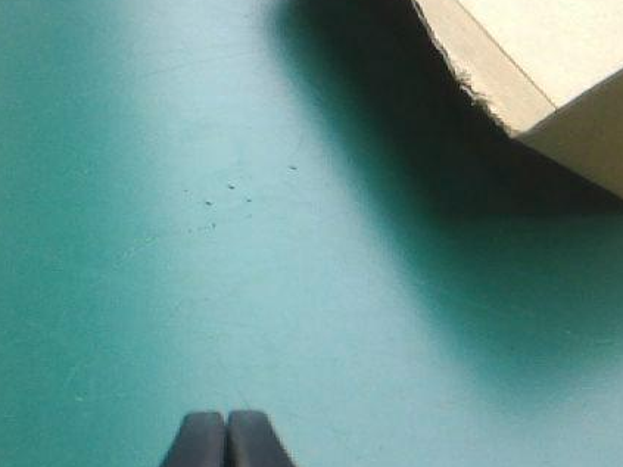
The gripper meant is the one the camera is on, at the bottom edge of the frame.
In tool terms, how much left/right and up/down until the tool tip points at the box at (x=582, y=58)? -> That's 167 mm right and 44 mm up.
what's the forward distance to the box at (x=582, y=58) from the fingertips along the approach axis -> About 250 mm along the axis.
